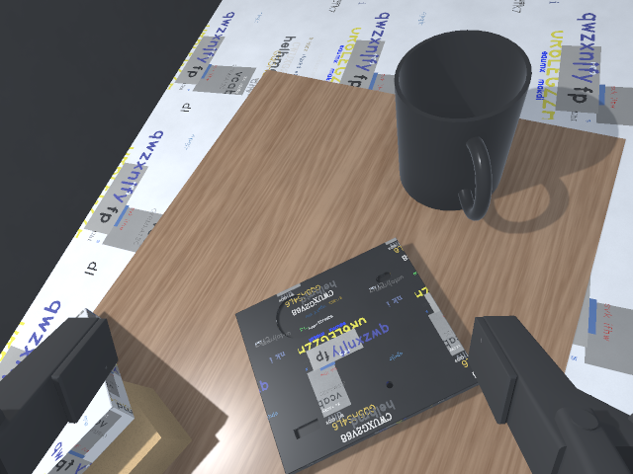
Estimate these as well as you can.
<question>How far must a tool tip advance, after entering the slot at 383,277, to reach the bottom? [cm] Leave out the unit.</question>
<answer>0.4</answer>
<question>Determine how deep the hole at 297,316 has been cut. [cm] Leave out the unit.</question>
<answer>0.3</answer>
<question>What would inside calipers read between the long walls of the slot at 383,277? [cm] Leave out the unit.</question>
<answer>0.6</answer>
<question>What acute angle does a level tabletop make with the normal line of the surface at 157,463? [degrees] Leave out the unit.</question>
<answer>0</answer>
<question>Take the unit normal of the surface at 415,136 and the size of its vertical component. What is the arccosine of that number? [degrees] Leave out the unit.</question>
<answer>90</answer>
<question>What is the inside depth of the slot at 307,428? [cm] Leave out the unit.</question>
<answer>0.4</answer>
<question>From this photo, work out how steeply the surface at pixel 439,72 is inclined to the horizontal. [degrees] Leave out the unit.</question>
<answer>90</answer>
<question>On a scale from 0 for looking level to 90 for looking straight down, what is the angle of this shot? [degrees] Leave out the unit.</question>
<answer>59</answer>
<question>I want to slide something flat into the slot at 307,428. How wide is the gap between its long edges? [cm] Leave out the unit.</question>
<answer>0.7</answer>
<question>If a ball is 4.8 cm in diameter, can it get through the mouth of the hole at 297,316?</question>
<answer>No</answer>
